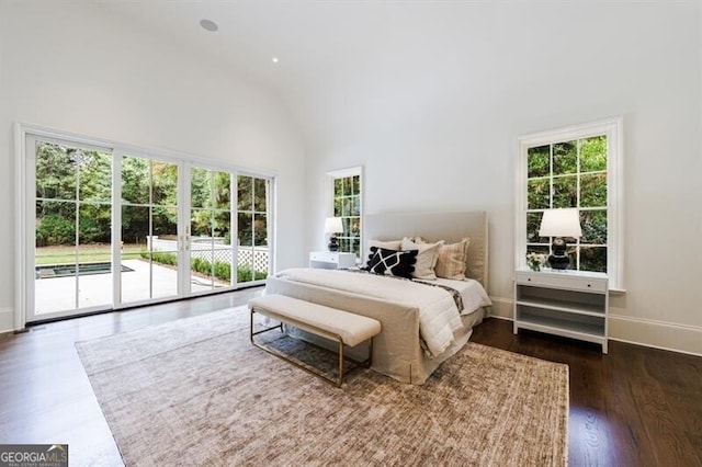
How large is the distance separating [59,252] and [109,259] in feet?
1.50

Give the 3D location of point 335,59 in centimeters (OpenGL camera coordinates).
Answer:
(-22, 237, -398)

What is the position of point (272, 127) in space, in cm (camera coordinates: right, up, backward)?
(-142, 192, -529)

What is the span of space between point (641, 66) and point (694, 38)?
0.34 m

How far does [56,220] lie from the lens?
333cm

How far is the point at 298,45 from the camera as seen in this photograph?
387cm

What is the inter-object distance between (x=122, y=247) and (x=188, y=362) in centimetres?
235

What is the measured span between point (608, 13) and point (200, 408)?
4.50 meters

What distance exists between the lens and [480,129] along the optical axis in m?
3.72

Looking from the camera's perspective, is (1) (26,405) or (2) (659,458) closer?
(2) (659,458)

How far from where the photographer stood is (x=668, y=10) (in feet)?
8.09

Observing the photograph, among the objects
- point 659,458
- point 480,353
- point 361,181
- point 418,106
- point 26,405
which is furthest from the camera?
point 361,181

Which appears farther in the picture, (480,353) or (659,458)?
(480,353)

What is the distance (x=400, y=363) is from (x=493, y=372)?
751 millimetres

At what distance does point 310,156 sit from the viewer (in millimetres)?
5809

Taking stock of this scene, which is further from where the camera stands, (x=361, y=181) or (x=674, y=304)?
(x=361, y=181)

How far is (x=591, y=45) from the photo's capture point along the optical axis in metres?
2.82

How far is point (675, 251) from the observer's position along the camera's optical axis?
2650 mm

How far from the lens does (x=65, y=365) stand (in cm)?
228

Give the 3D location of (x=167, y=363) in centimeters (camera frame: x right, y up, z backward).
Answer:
(-147, -104, -233)

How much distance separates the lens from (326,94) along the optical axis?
15.4ft

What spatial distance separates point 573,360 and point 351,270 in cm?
236

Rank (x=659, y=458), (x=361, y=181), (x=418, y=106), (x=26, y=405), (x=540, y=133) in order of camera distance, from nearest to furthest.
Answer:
(x=659, y=458) → (x=26, y=405) → (x=540, y=133) → (x=418, y=106) → (x=361, y=181)
